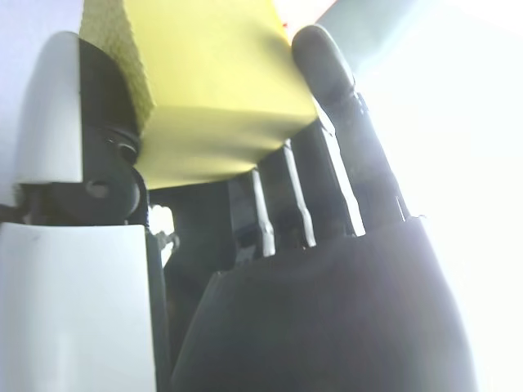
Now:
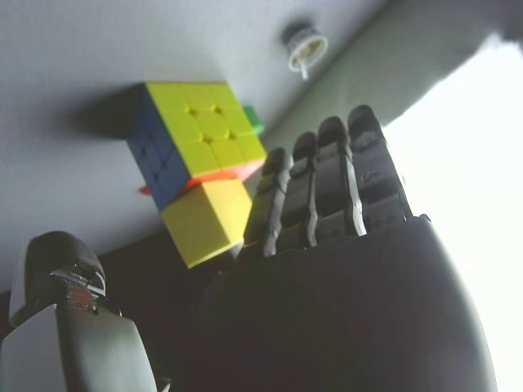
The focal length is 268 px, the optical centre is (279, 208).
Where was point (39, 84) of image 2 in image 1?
out of view
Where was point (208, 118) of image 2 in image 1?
out of view
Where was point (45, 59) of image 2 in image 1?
out of view
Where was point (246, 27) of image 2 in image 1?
out of view
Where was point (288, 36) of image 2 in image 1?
out of view
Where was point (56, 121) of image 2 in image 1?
out of view
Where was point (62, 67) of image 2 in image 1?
out of view
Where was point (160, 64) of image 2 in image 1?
out of view
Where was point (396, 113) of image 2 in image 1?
out of view
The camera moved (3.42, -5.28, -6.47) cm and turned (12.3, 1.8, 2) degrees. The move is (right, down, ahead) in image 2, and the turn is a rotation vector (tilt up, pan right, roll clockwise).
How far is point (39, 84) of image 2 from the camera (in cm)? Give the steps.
In image 1: out of view, so can't triangulate
Depth by eye ~ 17.7 cm
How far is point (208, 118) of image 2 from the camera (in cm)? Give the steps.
In image 1: out of view, so can't triangulate
Depth by eye ~ 24.5 cm
